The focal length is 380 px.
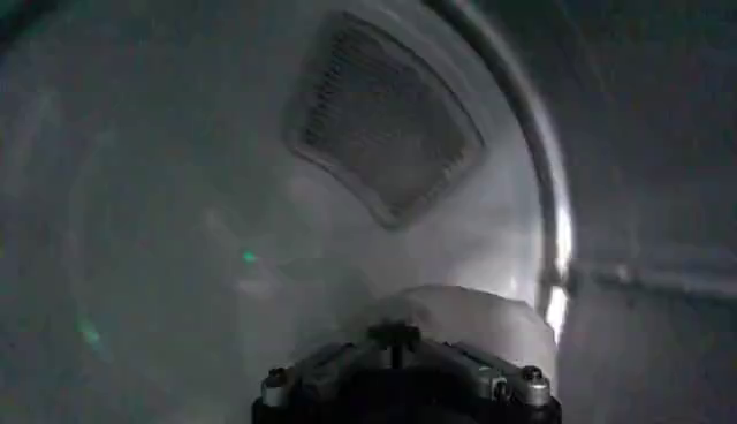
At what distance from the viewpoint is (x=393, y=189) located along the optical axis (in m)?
0.45

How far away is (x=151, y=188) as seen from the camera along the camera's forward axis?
1.223ft

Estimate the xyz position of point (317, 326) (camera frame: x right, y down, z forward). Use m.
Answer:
(-0.059, 0.124, 0.432)

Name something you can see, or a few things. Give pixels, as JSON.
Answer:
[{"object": "mesh vent panel", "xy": [380, 116]}]

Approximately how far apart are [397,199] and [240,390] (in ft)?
0.89

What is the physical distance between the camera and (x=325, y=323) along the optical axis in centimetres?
43.4

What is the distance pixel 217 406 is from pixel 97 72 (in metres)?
0.35

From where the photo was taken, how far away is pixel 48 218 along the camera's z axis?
33.9cm

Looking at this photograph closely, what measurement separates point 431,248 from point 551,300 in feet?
0.52

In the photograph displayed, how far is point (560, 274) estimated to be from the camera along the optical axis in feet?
1.50

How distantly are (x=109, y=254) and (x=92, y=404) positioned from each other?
0.14m

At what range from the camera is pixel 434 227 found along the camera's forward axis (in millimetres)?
460

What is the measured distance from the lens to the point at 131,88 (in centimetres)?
35.2

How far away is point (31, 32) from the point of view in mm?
320

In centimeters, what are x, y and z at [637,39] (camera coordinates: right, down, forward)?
(23.6, -15.6, 33.3)
